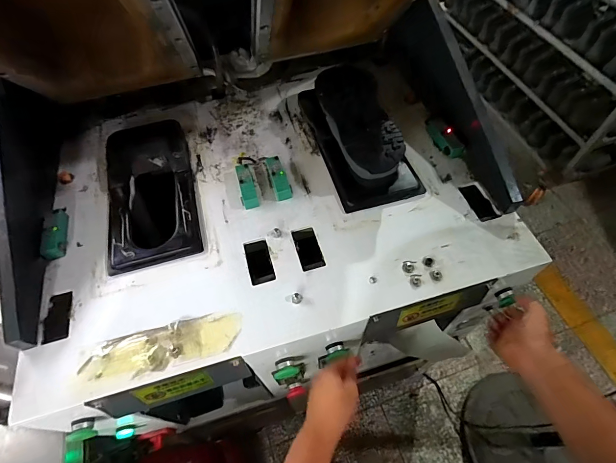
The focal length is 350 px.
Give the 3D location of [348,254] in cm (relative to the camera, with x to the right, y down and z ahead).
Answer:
(6.5, 3.6, 55.5)

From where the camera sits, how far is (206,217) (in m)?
0.604

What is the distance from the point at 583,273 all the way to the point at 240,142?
164.5 centimetres

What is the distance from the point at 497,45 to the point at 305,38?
1.637 m

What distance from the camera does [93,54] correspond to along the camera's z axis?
0.591 meters

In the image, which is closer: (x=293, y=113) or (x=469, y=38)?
(x=293, y=113)

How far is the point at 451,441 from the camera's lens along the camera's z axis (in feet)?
3.905

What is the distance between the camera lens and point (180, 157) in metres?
0.655

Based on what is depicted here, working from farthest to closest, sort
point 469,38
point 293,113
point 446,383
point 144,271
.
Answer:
point 469,38
point 446,383
point 293,113
point 144,271

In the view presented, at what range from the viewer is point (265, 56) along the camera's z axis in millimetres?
698

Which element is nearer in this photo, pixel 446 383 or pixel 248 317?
pixel 248 317

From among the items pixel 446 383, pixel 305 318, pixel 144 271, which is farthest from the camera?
pixel 446 383

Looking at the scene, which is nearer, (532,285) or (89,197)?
(89,197)

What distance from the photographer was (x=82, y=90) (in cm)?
64.2

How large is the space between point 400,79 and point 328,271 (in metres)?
0.539

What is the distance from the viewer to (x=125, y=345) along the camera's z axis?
48.7cm

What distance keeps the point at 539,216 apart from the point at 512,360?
62.43 inches

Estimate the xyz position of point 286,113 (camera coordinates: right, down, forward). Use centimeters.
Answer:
(-4.6, -25.3, 74.7)

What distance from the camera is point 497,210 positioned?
1.939 ft

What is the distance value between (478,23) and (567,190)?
42.76 inches

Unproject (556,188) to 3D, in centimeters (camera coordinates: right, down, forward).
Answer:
(122.0, -21.1, 170.8)

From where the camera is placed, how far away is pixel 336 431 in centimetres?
45.4

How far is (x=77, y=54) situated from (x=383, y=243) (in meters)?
0.594
